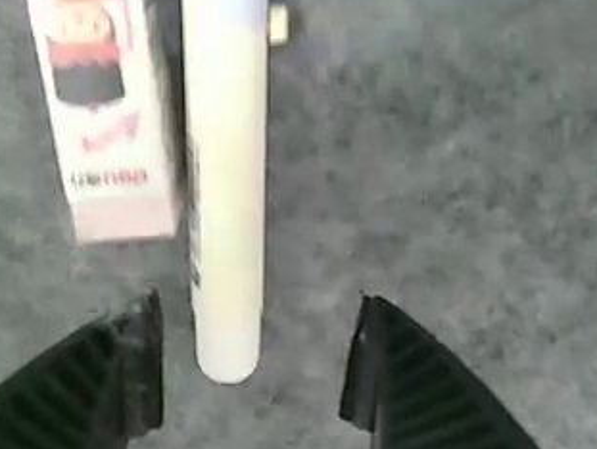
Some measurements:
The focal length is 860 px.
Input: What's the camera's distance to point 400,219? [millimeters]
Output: 147 mm
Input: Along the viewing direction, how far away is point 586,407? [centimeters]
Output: 16.6 cm
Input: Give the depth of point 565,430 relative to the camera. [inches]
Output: 6.6 in
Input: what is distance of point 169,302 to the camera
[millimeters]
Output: 156 mm
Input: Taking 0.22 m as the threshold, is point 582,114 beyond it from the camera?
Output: nope
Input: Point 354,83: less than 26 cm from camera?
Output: yep
